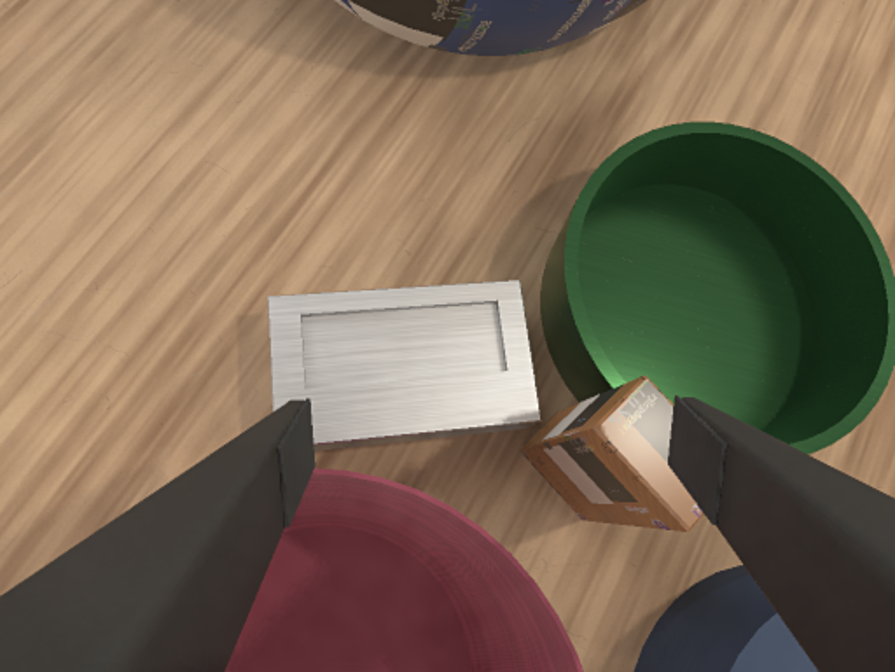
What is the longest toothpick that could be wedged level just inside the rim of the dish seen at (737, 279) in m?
about 0.11 metres
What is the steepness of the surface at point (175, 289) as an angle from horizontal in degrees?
about 0 deg
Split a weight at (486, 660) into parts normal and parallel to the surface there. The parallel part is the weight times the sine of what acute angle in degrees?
about 73 deg
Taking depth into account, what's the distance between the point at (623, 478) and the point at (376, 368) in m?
about 0.09 metres
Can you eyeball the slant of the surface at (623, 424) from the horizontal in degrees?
about 0 deg
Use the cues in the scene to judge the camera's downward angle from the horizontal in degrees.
about 73 deg
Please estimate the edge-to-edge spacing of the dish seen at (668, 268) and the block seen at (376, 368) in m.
about 0.01 metres
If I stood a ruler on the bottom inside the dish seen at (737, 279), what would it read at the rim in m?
about 0.03 metres
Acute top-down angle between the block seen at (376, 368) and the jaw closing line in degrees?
about 6 deg
